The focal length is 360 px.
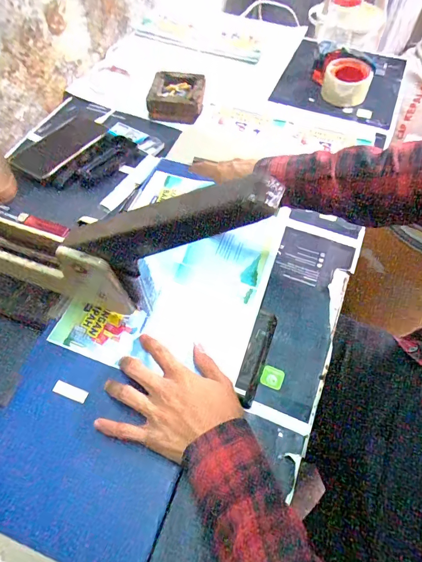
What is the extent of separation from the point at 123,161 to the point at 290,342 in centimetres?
40.6

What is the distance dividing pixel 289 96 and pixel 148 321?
0.569m

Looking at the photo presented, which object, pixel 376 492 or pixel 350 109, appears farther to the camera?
pixel 350 109

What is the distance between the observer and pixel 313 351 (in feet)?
1.484

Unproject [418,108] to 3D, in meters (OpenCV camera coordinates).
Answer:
(0.763, -0.634, 1.326)

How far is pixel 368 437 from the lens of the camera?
0.437m

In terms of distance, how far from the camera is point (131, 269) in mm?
345

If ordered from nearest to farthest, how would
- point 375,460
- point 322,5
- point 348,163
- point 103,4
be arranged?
1. point 348,163
2. point 375,460
3. point 103,4
4. point 322,5

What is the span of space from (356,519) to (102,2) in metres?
0.973

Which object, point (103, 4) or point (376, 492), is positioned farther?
point (103, 4)

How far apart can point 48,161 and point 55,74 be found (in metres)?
0.195

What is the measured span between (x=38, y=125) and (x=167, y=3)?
1.641ft

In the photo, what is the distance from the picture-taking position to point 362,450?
428 mm

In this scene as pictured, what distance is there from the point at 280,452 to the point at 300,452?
2.2cm

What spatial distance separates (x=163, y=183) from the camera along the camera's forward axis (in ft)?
1.852

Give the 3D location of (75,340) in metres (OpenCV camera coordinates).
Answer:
(-0.160, 0.070, 0.425)

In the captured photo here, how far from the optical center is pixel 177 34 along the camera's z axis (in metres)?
0.843

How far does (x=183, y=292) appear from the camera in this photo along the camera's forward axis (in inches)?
17.60

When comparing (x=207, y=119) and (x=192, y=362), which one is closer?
(x=192, y=362)

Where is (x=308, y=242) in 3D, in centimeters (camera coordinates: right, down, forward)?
(14.6, -5.7, 53.9)

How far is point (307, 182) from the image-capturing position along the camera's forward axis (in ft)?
1.293

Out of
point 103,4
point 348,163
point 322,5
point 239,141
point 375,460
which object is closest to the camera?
point 348,163

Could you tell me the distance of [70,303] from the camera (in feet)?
1.447
